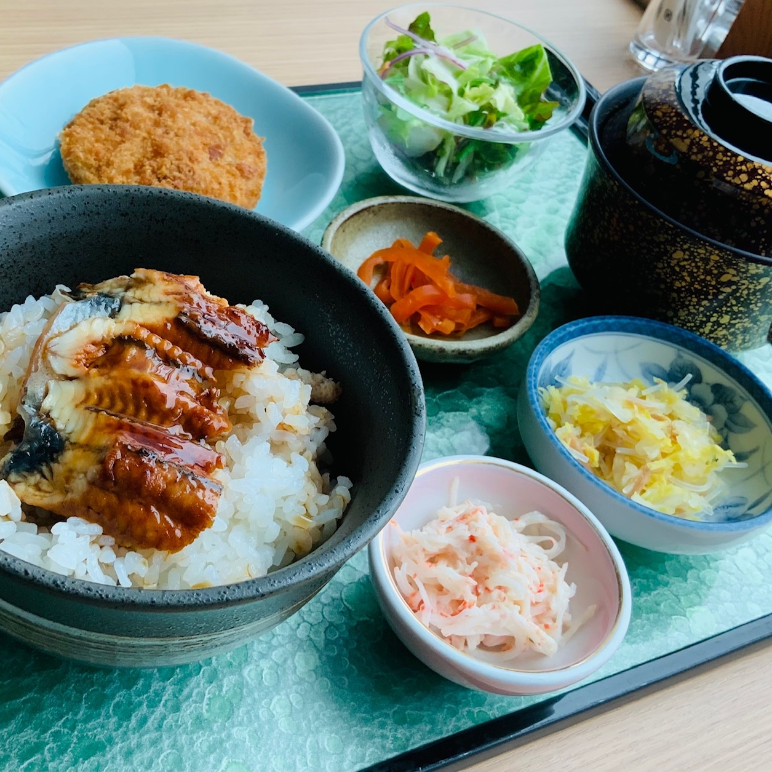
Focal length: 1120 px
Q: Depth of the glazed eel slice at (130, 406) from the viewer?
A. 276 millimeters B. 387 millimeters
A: A.
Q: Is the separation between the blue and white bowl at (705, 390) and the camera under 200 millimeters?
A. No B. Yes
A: A.
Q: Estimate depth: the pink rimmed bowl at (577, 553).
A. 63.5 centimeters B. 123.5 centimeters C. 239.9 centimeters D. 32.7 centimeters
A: D.
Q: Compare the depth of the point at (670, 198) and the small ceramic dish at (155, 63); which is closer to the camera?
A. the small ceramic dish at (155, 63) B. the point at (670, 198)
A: B.
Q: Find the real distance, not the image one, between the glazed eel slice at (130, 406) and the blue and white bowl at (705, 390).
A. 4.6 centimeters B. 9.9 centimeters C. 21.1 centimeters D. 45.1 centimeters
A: C.
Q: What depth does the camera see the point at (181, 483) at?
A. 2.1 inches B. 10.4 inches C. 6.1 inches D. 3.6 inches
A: B.
